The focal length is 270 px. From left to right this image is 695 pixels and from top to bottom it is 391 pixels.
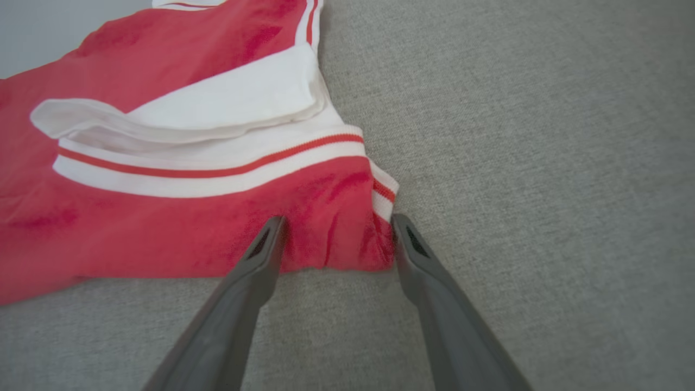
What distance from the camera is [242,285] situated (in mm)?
74

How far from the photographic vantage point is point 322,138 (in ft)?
0.347

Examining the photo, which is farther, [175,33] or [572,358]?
[175,33]

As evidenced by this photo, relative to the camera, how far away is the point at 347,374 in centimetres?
9.0

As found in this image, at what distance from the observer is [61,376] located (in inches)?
4.13

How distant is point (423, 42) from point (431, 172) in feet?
0.274

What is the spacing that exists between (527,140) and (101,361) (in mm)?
199

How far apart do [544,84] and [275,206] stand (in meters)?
0.133

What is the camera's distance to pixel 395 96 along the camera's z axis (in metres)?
0.131

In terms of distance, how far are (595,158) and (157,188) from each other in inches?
7.20

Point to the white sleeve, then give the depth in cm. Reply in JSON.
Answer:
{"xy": [217, 103], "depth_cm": 12.6}

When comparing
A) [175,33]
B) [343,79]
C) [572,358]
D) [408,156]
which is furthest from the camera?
[175,33]

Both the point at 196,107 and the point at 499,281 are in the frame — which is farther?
the point at 196,107

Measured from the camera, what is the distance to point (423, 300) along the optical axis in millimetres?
74

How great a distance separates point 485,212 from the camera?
101 mm

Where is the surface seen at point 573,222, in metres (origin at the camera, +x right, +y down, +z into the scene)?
(0.082, 0.011, 0.094)

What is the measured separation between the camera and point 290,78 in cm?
12.7

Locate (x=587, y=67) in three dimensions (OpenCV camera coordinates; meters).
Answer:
(0.114, -0.060, 0.121)
